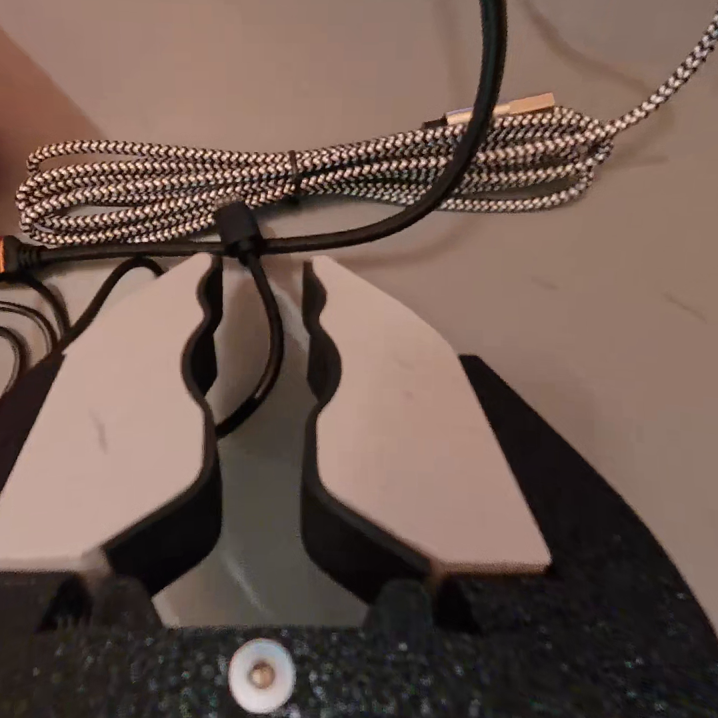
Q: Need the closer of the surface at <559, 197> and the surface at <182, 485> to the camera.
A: The surface at <182, 485>
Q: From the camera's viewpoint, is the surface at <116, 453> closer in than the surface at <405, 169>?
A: Yes
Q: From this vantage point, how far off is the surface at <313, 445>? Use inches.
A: 3.1 inches
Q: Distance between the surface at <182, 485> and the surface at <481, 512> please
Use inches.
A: 1.5 inches
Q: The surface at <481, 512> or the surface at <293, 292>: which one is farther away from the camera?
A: The surface at <293, 292>
